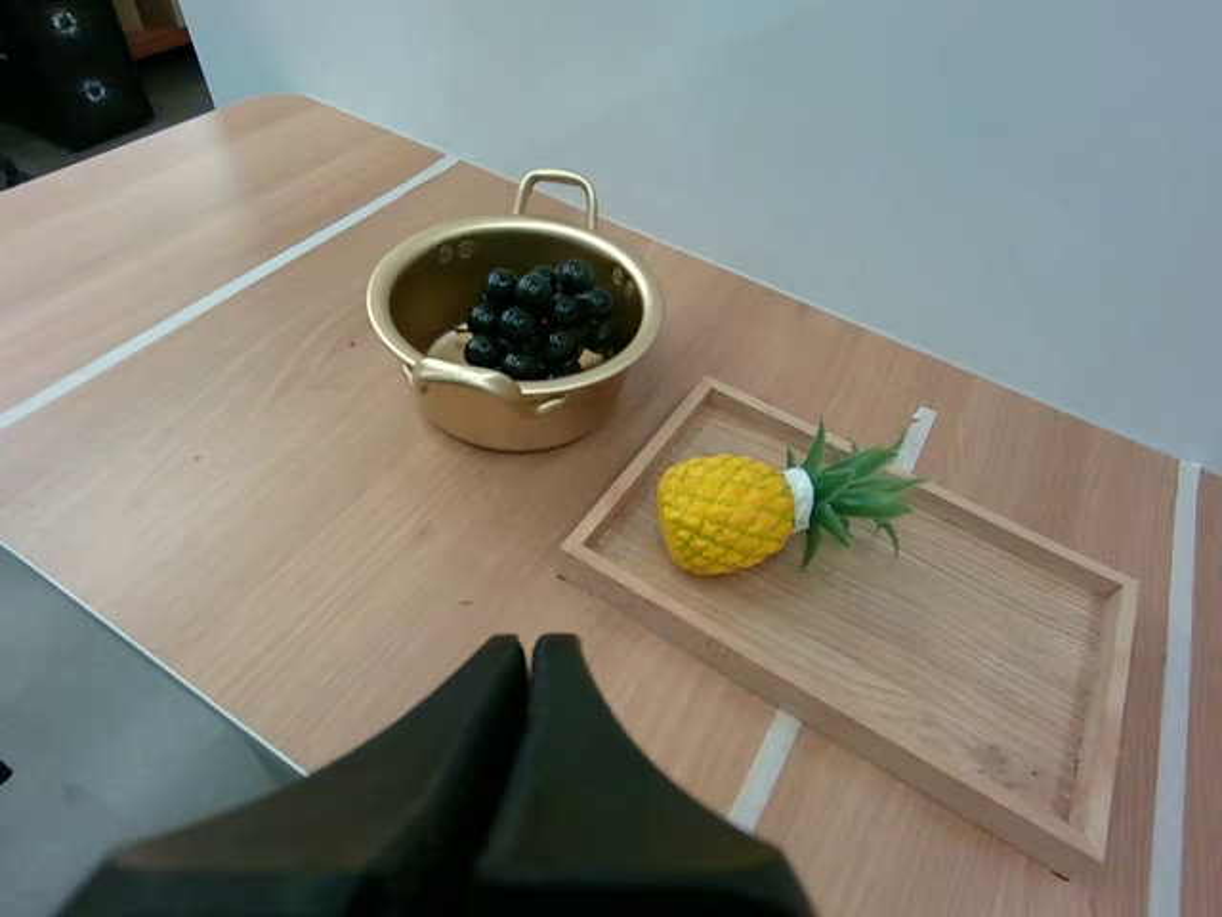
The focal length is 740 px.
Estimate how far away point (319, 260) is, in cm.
54.4
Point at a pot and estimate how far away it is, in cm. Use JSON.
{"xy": [426, 285], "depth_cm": 46.3}
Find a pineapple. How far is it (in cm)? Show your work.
Pixel: (732, 511)
Opposite edges: (659, 520), (915, 477)
Span in pixels = sqrt((915 - 659)^2 + (520 - 477)^2) = 260 px
Real span: about 12.9 cm
Distance = focal length * real span / span in pixels = 740 * 12.9 / 260 = 36.7 cm
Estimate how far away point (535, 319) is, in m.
0.417
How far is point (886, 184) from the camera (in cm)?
48.1
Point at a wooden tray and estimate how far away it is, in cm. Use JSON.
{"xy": [965, 660], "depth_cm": 36.5}
